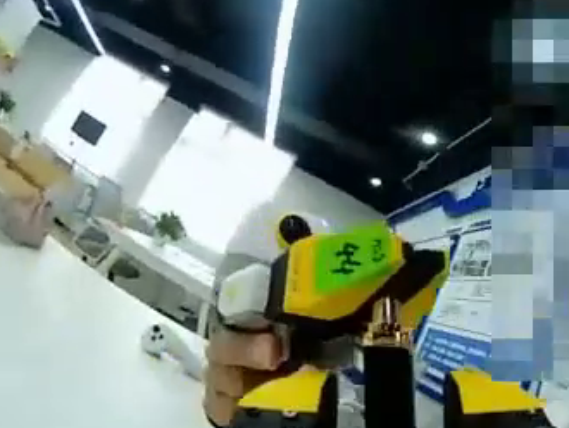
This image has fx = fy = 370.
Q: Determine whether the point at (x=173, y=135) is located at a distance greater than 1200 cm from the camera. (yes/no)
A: No.
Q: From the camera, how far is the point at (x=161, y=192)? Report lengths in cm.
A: 535.8 cm.
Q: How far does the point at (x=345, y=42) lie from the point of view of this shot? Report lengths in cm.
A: 306.8 cm.
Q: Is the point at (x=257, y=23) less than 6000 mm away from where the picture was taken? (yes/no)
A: Yes.
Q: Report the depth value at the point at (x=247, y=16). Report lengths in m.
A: 3.421 m.
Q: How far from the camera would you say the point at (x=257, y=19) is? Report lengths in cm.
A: 338.7 cm.
